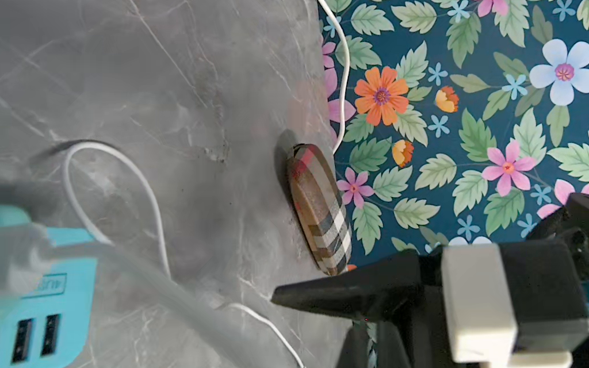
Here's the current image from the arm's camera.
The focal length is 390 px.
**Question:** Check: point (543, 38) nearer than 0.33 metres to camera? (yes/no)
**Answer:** No.

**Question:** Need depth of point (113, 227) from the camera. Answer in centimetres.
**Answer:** Approximately 23.5 centimetres.

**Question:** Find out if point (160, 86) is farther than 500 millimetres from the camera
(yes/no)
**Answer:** No.

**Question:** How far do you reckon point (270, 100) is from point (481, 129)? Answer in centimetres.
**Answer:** Roughly 33.8 centimetres in a straight line.

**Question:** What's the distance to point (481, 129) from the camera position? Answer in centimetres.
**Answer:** 54.1 centimetres from the camera.

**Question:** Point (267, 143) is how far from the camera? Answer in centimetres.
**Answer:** I'd say 38.8 centimetres.

